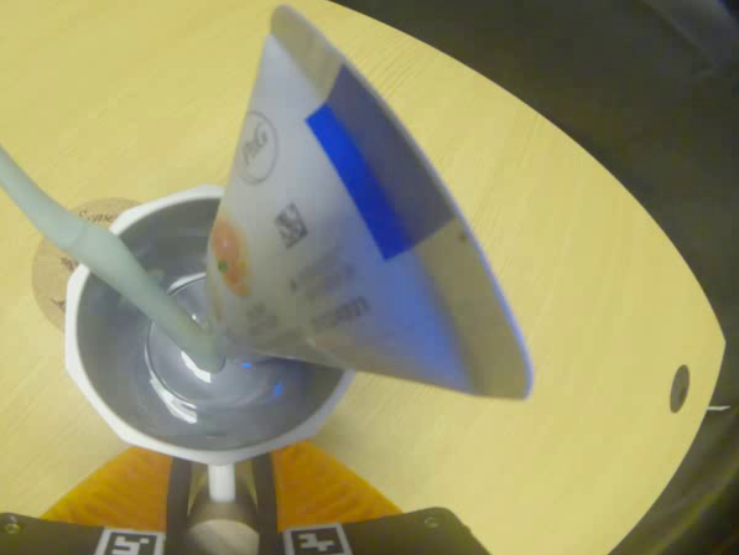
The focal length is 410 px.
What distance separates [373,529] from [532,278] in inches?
9.44

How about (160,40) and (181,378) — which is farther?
(160,40)

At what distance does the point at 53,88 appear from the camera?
21.7cm

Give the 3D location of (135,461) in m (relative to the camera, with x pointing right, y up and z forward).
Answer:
(-0.065, -0.067, 0.095)

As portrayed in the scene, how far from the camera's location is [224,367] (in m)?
0.137

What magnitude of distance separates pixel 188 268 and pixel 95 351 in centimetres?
5.1

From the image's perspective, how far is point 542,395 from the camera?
25.0cm

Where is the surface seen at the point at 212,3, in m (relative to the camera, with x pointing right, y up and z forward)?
(-0.129, 0.322, 0.297)

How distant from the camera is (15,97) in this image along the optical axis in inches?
8.00

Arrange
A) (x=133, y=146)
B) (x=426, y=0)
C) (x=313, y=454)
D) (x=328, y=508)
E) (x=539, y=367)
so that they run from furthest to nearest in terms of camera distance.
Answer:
(x=426, y=0)
(x=539, y=367)
(x=133, y=146)
(x=313, y=454)
(x=328, y=508)

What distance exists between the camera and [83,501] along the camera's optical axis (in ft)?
0.222

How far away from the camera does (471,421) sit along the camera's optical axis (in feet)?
0.754

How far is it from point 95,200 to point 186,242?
0.152m

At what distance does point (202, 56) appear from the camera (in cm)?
26.5

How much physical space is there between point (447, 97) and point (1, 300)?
0.387 m

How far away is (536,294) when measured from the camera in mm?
272

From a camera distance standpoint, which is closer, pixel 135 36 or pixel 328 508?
pixel 328 508

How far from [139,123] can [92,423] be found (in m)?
0.233

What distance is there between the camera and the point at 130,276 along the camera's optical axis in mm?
84

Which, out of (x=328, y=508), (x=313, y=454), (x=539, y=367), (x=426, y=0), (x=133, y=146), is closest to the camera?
(x=328, y=508)

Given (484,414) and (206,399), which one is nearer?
(206,399)

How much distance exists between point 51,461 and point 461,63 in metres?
0.497

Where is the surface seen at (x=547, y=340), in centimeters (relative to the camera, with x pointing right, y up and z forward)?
(13.2, -4.9, 26.4)
